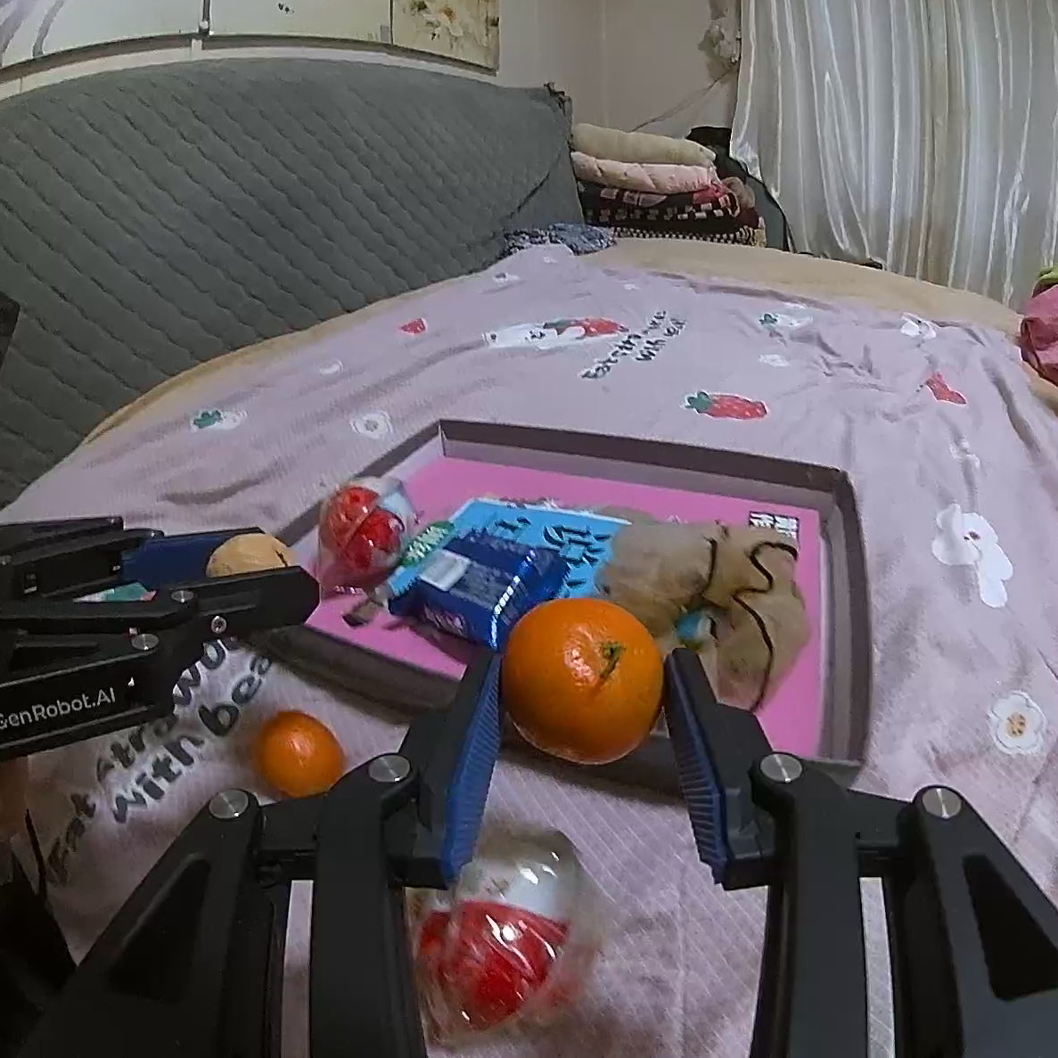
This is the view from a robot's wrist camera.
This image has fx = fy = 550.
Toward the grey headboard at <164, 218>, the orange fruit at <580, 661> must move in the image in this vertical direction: up.
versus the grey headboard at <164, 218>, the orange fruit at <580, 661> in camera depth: closer
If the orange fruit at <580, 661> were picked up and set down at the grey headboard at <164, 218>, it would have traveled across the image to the left.
